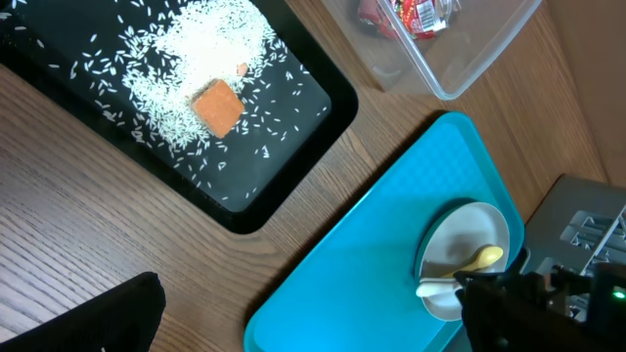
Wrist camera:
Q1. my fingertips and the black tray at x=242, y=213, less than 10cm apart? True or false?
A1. false

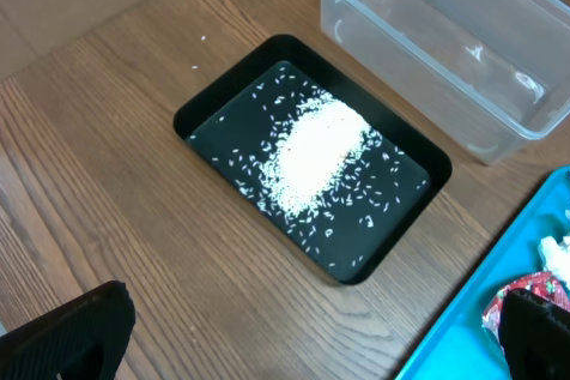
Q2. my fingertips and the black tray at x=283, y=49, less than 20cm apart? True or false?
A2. false

